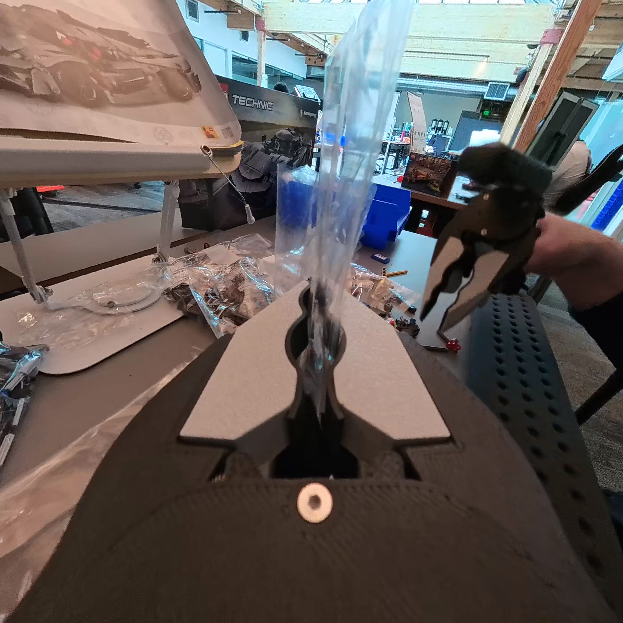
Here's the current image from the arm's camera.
**Guess how far the blue bin @ (384, 213) is from the lens.**
0.570 m.

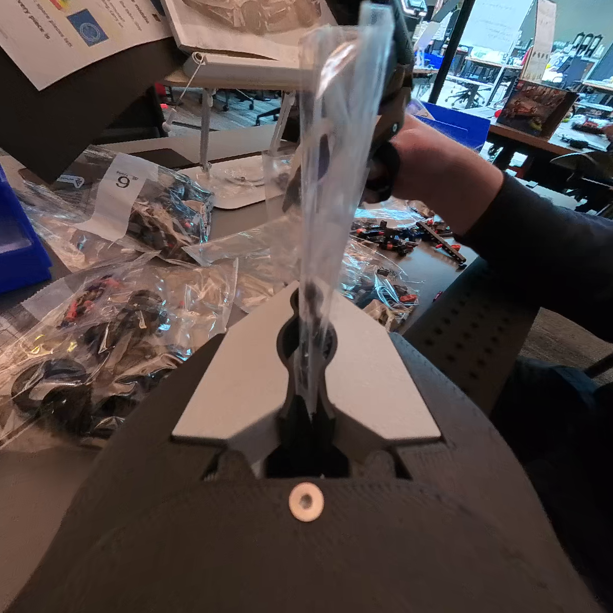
**Guess how far the spot at pixel (565, 140) is from the lens.**
1.473 m.

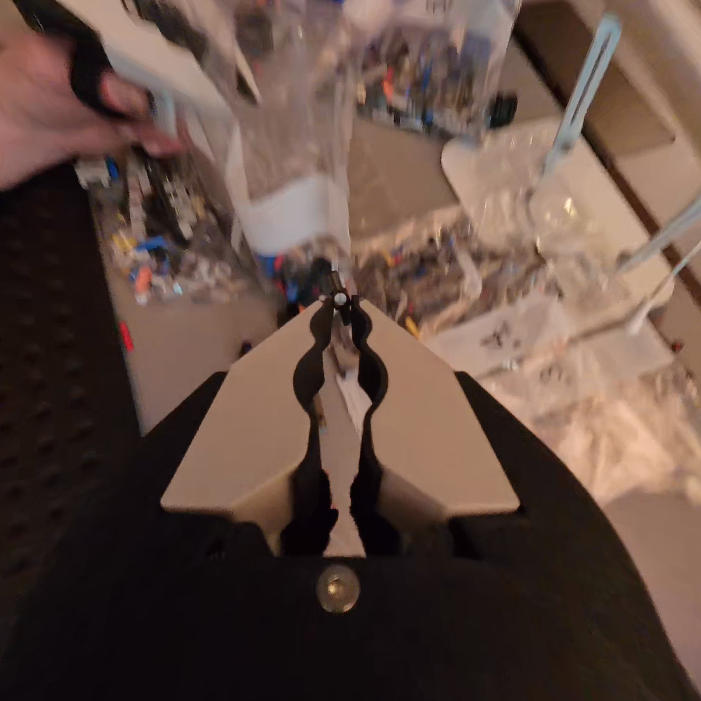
**Guess how far the small dark pin @ (336, 286) is from the lens.**
0.151 m.

